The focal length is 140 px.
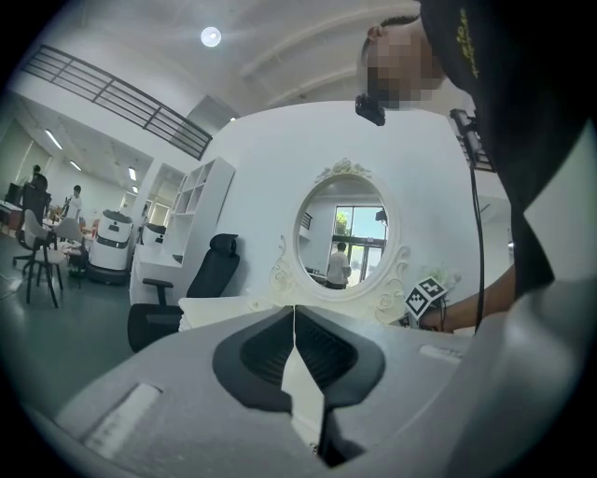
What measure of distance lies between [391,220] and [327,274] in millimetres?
378

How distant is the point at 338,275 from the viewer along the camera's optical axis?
629 millimetres

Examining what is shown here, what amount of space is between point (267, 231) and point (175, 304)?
1059 millimetres

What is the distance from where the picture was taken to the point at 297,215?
2.579ft

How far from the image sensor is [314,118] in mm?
1036

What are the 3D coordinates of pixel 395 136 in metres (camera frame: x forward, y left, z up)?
(0.625, -0.596, 0.594)

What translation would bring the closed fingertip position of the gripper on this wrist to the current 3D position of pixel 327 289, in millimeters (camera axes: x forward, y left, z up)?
(490, -137, -186)

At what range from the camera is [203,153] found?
301.1 cm

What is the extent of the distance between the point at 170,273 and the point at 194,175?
1.309 metres

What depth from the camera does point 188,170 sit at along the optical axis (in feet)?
8.838

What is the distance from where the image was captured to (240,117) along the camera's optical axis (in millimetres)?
3661

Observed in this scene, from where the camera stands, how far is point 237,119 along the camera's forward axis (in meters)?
2.410

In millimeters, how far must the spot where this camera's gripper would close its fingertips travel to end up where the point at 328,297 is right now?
536

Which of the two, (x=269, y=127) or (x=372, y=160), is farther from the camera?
(x=269, y=127)

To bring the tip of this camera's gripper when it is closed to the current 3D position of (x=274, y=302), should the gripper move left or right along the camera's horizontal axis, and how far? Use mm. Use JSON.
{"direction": "left", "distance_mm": 103}

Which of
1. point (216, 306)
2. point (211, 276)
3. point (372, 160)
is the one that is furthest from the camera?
point (211, 276)

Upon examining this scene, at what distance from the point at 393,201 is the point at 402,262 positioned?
26.8 centimetres

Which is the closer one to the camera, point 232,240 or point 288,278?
point 288,278

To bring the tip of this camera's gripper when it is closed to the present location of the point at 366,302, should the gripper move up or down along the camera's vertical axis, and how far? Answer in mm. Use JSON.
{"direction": "down", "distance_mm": 216}

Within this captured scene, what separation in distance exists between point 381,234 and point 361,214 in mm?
143

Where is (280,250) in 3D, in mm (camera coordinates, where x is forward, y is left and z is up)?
(803, 89, -81)

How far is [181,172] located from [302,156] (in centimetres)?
324.7

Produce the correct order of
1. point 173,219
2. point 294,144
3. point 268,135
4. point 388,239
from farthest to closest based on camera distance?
point 173,219, point 268,135, point 294,144, point 388,239

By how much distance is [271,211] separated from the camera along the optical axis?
3.189ft

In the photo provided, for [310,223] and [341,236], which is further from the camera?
[310,223]

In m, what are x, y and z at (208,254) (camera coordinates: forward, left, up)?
(1.117, 0.766, -0.157)

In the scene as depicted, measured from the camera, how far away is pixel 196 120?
264.9 centimetres
